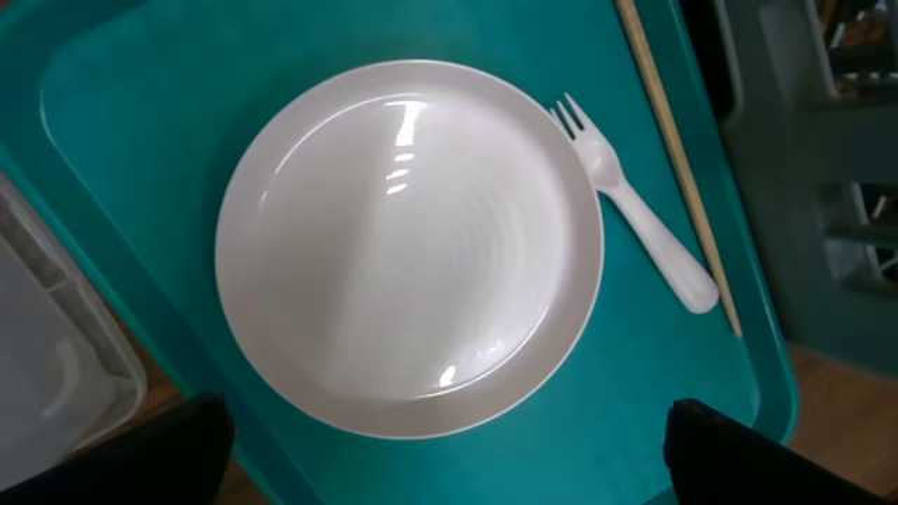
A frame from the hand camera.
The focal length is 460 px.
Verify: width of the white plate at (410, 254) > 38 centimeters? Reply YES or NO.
NO
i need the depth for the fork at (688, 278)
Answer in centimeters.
26.3 centimeters from the camera.
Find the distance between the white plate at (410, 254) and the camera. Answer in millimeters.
It's about 235 millimeters away.
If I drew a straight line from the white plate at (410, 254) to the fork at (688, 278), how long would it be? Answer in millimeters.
About 161 millimeters apart.
